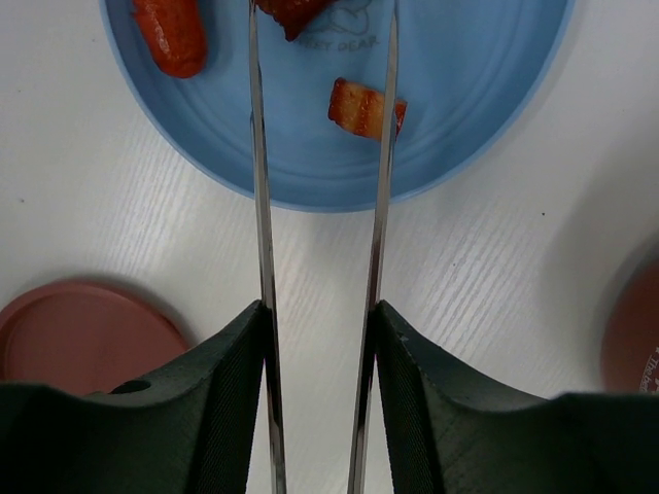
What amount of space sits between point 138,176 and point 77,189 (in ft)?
0.122

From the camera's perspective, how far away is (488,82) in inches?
7.28

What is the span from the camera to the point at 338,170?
0.202 m

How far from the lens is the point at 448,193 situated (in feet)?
0.677

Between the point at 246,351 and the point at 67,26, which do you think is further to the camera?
the point at 67,26

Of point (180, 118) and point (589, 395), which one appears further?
point (180, 118)

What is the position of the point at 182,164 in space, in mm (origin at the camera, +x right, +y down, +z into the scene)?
(-78, -46, 214)

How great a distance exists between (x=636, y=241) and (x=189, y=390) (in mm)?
228

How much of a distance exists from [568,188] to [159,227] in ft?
0.712

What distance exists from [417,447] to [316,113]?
164 millimetres

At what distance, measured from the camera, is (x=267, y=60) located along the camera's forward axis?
19.4 centimetres

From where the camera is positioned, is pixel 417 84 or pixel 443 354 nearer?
pixel 443 354

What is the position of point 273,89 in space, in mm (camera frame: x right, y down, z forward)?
(-27, -79, 197)

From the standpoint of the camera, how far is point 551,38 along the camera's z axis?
0.543 ft

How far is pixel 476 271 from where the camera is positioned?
215 mm

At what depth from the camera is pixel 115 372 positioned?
0.805 feet

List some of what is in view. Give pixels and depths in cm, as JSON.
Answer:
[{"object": "blue plate", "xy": [484, 103], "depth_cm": 18.5}]

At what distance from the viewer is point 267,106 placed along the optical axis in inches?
7.84
